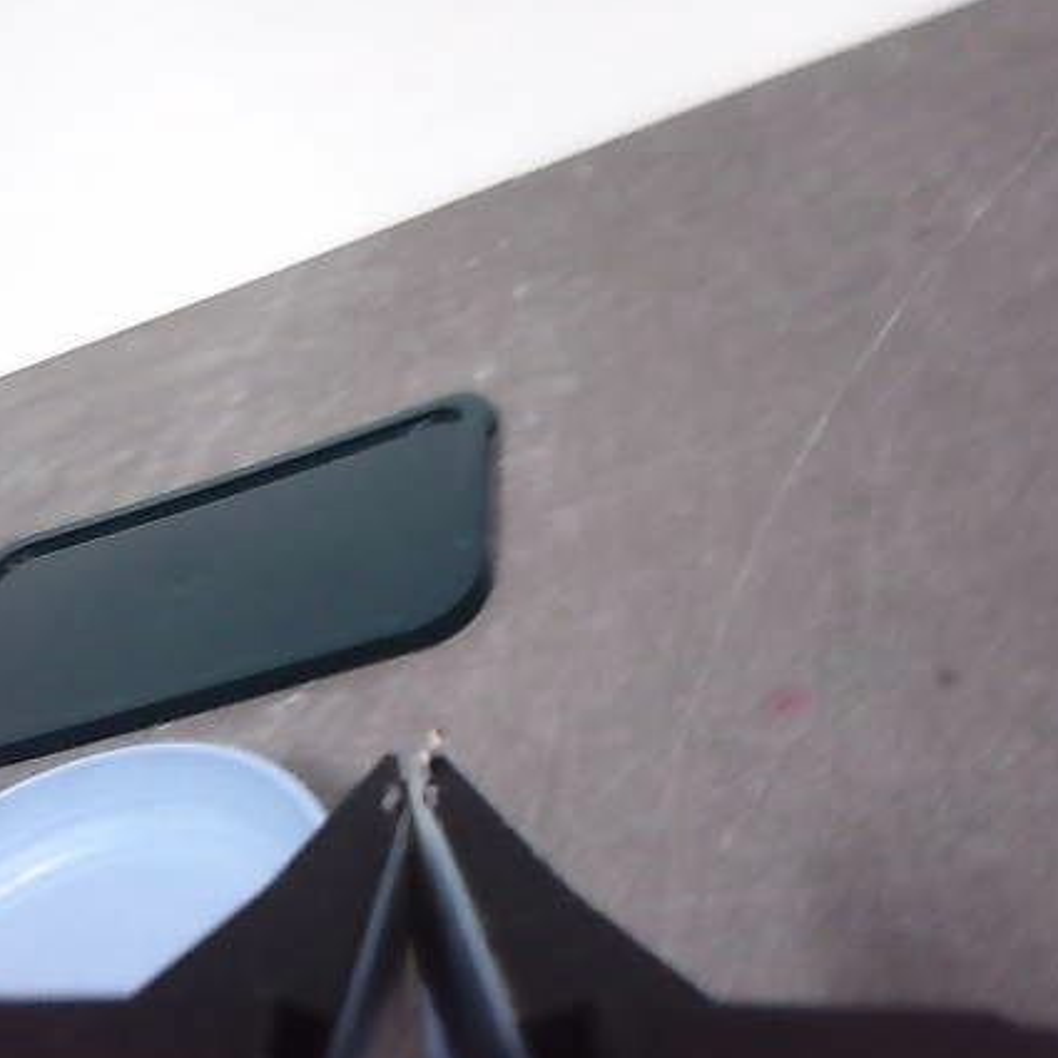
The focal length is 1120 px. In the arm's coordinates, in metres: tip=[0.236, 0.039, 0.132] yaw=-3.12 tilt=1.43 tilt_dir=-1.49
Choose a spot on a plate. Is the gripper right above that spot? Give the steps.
Plate: at (70, 887)
Spot straight below the gripper: below the image
Gap right in the image: about -0.161 m
Gap up in the image: about 0.158 m
Image right, in the arm's axes = (cos(yaw), sin(yaw)) = (cos(-3.12), sin(-3.12)) = (-1.000, -0.022)
Image up, in the arm's axes = (-sin(yaw), cos(yaw)) = (0.022, -1.000)
Move = gap right * image right + gap up * image up = -0.161 * (-1.000, -0.022) + 0.158 * (0.022, -1.000) = (0.164, -0.154) m
New position = tip + move = (0.236, 0.039) + (0.164, -0.154) = (0.400, -0.115) m
Distance to move = sqrt(0.164^2 + (-0.154)^2) = 0.225 m
Lined up (within 0.02 m)? 0.225 >= 0.02, so no
